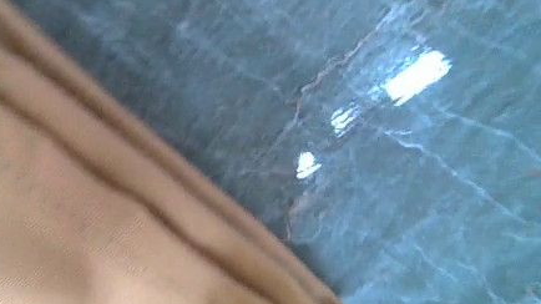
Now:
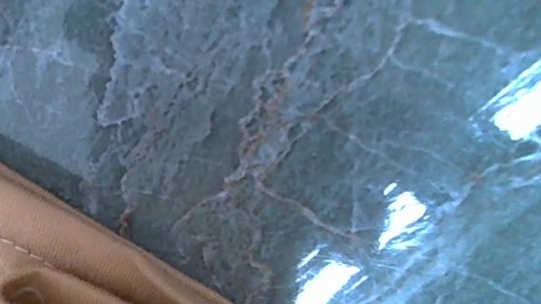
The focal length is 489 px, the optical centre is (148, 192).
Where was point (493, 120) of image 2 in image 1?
out of view
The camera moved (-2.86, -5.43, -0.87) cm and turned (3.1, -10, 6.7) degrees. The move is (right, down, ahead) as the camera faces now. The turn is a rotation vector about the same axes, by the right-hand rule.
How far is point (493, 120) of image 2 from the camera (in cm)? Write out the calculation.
Match in image 1: out of view, so can't triangulate
Depth by eye ≈ 6.4 cm
